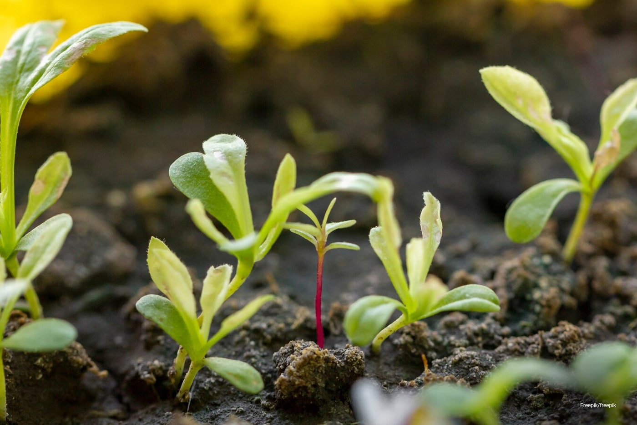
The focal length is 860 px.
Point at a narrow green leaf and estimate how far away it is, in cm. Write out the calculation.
Position in the image: (77, 49)
Edge pixels: (27, 94), (133, 23)
Apparent size = sqrt((133 - 27)^2 + (94 - 23)^2) = 128 px
Real size ≈ 2.8 cm
Distance from the camera = focal length * real size / apparent size = 860 * 2.8 / 128 = 18.8 cm
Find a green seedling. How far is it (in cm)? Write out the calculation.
Position in the image: (234, 207)
Edge pixels: (175, 186), (393, 207)
Apparent size = sqrt((393 - 175)^2 + (207 - 186)^2) = 219 px
Real size ≈ 4.6 cm
Distance from the camera = focal length * real size / apparent size = 860 * 4.6 / 219 = 18.1 cm
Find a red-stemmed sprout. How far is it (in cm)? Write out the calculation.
Position in the image: (321, 249)
Edge pixels: (321, 347), (329, 203)
Apparent size = sqrt((329 - 321)^2 + (347 - 203)^2) = 144 px
Real size ≈ 3.1 cm
Distance from the camera = focal length * real size / apparent size = 860 * 3.1 / 144 = 18.5 cm
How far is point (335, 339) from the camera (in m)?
0.21
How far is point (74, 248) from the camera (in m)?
0.24
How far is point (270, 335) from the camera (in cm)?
20.6
